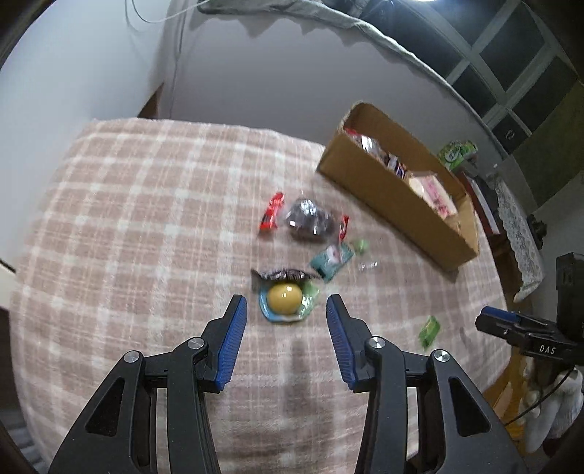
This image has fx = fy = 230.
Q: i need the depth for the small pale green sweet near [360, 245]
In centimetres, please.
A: ~23.5 cm
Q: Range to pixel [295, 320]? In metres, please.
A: ~0.175 m
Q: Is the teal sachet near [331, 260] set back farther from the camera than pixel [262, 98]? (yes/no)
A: no
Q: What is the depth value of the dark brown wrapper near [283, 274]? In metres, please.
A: ~0.167 m
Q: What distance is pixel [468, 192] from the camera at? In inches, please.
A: ~27.8 in
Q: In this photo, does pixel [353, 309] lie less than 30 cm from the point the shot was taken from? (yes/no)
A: yes
